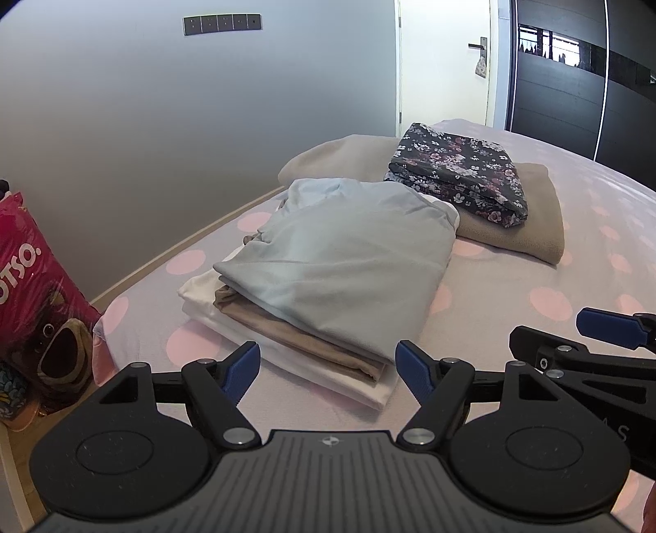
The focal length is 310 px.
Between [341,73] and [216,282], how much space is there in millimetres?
1993

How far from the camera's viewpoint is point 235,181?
1.510m

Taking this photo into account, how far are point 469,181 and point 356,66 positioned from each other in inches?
76.74

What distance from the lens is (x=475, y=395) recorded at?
8.8 centimetres

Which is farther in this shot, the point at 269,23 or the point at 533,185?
the point at 269,23

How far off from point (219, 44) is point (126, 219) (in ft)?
2.991

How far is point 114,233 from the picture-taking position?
106.7cm

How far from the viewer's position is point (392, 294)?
28.2cm

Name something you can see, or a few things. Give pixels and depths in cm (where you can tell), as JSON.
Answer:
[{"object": "pale blue garment", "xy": [344, 263], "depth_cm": 31.1}, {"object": "pink Lotso bag", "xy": [37, 295]}, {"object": "beige blanket", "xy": [521, 229], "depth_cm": 42.6}, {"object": "dark floral garment", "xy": [455, 171], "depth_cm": 48.9}]

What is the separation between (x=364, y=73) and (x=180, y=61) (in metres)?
1.473

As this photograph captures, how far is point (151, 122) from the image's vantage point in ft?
3.314

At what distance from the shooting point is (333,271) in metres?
0.303

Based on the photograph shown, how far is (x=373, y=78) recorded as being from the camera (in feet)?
6.737

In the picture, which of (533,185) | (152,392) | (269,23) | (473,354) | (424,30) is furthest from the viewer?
(424,30)

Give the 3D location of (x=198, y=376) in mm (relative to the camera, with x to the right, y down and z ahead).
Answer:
(-41, 32, 85)

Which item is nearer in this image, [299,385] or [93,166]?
[299,385]

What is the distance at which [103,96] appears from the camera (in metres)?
0.783

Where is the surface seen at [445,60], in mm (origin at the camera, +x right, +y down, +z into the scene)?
(967, -1799, 1987)
